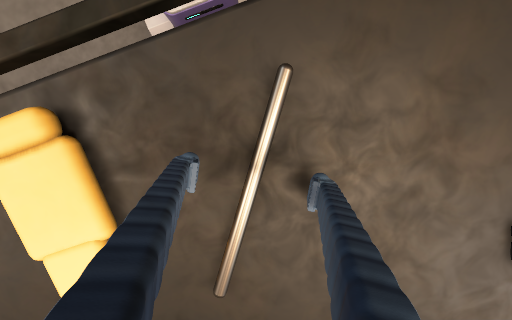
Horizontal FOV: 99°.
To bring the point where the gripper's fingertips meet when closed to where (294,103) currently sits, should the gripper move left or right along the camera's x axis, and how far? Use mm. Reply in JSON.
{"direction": "right", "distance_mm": 58}

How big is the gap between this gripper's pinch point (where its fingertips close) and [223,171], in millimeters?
54

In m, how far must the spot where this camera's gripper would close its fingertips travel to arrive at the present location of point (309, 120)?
0.117

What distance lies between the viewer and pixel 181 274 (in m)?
0.353

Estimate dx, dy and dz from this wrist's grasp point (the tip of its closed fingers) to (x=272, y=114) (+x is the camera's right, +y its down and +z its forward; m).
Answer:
(0.025, -0.088, -0.005)

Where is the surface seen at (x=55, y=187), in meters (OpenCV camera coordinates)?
(-0.270, 0.037, 0.298)

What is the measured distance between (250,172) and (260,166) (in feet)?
0.054

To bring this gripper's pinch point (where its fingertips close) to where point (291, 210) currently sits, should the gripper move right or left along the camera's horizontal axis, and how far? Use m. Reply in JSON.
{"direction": "right", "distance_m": 0.057}

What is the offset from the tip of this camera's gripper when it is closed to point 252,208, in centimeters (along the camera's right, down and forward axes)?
(-0.3, 4.7, 3.5)

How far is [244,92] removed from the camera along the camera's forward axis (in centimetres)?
31.4

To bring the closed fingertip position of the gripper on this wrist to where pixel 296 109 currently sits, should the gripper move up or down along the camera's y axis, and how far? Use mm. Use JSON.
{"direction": "up", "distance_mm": 100}

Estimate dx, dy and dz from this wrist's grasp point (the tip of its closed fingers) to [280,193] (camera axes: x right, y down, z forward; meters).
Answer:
(0.040, 0.023, 0.032)

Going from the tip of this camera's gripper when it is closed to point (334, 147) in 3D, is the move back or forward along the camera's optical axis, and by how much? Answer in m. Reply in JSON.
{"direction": "forward", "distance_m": 0.022}

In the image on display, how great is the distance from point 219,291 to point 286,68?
334 millimetres

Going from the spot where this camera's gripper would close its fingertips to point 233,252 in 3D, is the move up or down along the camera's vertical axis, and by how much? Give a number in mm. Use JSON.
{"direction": "down", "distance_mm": 108}

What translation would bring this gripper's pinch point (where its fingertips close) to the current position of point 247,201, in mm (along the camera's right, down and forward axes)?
(-9, 31, 12)

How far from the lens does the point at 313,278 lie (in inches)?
13.90

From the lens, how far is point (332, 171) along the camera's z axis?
329mm

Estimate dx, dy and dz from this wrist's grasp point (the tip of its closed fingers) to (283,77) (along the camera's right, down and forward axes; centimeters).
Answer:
(3.9, -13.6, -1.2)
